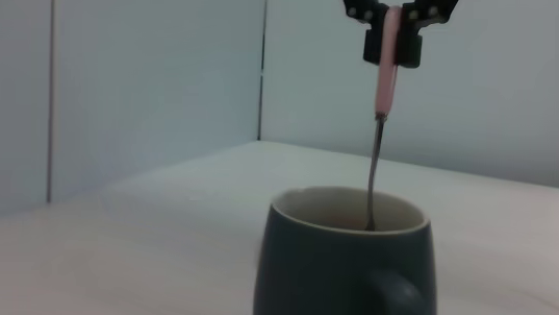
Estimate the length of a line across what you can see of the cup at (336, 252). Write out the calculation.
Actual size ≈ 8.3 cm
Endpoints: (260, 252), (432, 252)
Apparent size = 432 − 260 = 172 px
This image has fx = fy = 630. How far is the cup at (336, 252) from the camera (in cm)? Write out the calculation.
Depth = focal length × actual size ÷ apparent size = 630 × 8.3 ÷ 172 = 30.4 cm
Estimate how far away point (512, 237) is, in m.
0.57
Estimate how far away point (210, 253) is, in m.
0.51
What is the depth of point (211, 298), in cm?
42.5
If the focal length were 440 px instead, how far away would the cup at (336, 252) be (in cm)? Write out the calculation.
Depth = focal length × actual size ÷ apparent size = 440 × 8.3 ÷ 172 = 21.2 cm
